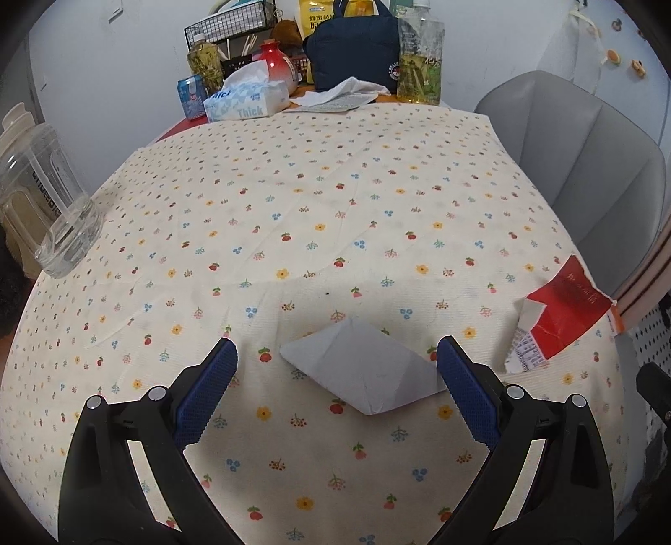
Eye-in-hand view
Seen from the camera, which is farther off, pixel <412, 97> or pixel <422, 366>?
pixel <412, 97>

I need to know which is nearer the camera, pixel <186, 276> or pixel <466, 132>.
pixel <186, 276>

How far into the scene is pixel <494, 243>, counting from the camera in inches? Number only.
6.7

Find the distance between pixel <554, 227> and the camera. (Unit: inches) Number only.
7.2

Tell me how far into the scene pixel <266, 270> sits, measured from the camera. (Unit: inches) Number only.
6.6

